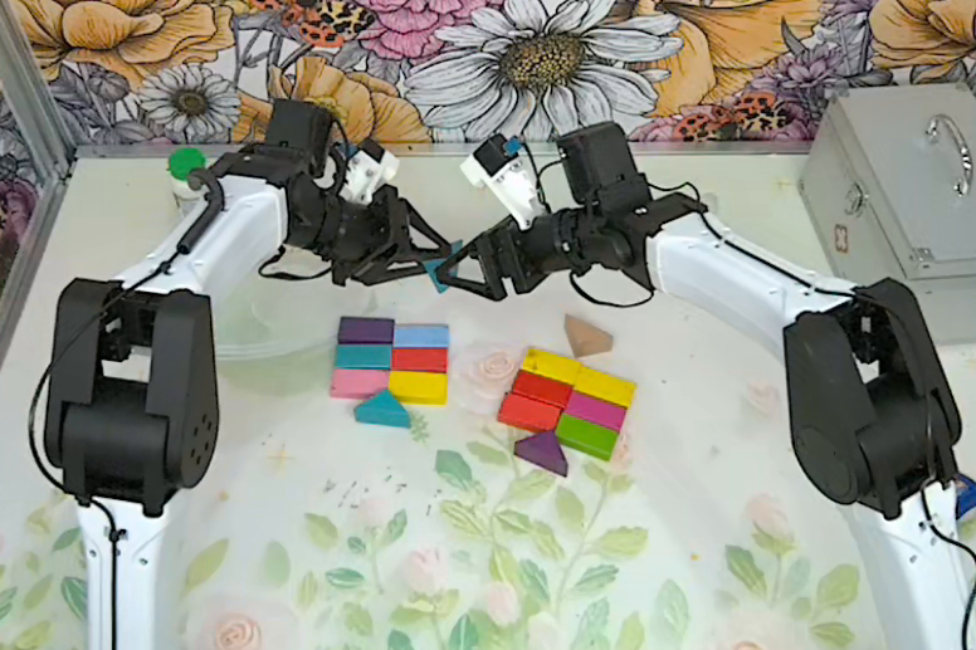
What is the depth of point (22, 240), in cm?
121.2
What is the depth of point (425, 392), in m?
1.008
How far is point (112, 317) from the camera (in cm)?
61.8
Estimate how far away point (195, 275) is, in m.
0.633
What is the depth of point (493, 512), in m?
0.929
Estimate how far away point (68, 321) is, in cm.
58.8
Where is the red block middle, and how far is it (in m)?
(515, 409), 0.989 m
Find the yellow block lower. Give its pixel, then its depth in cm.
(416, 387), 99.9 cm
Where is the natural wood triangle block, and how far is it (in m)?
(586, 338), 1.040 m
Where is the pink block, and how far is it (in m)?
(350, 386), 1.007 m
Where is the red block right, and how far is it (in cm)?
(552, 392), 99.8 cm
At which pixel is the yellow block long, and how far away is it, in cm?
(560, 367), 102.4 cm
